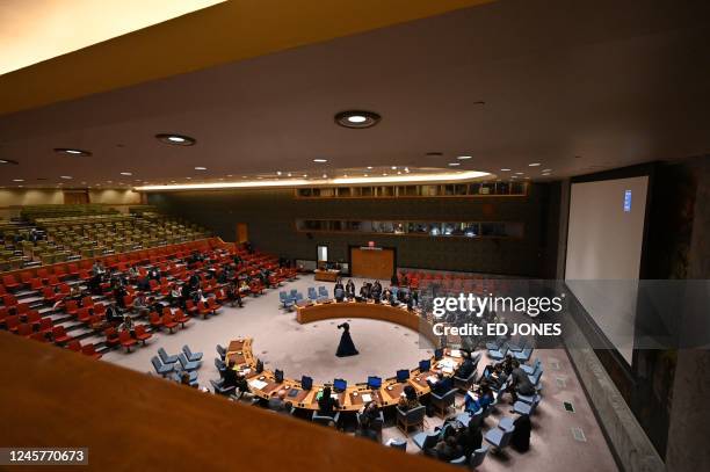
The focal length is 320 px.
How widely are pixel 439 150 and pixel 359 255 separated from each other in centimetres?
1542

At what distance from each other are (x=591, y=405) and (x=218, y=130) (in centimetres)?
1008

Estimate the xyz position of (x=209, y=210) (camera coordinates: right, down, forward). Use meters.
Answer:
(-11.21, -1.97, 24.28)

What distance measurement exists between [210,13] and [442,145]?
3.48 metres

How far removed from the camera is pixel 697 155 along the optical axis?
191 inches

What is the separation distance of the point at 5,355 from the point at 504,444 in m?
7.72

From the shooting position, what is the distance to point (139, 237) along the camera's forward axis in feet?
63.0

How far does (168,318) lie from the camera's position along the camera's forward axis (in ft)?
39.6

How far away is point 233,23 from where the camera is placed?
52.4 inches

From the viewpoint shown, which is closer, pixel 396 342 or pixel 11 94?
pixel 11 94

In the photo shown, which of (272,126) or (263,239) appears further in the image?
(263,239)

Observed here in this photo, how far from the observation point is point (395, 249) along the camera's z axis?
19016mm

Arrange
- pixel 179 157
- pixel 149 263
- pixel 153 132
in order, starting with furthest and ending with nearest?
pixel 149 263
pixel 179 157
pixel 153 132

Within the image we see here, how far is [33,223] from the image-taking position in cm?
1875

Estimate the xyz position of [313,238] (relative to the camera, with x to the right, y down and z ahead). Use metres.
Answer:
(-2.75, 0.15, 21.03)

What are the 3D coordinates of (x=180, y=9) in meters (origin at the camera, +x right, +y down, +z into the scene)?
(-0.91, -1.18, 1.65)

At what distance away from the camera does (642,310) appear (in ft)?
18.3

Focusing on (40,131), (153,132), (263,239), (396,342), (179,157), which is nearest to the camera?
(40,131)

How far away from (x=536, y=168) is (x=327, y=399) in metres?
7.44

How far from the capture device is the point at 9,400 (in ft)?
3.66

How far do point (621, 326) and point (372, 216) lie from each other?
1372 cm

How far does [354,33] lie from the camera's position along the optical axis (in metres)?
1.12

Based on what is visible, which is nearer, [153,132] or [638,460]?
[153,132]
